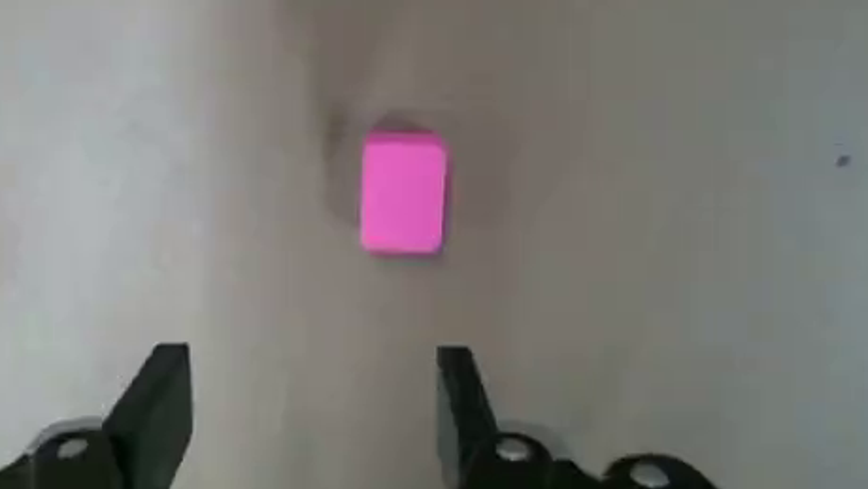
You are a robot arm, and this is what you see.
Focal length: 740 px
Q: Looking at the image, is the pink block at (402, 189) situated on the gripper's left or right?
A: Confirmed: right.
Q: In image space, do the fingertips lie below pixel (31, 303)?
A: Yes.
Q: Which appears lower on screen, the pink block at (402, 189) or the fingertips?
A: The fingertips are lower in the photo.
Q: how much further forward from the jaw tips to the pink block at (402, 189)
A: About 5.7cm, forward only.
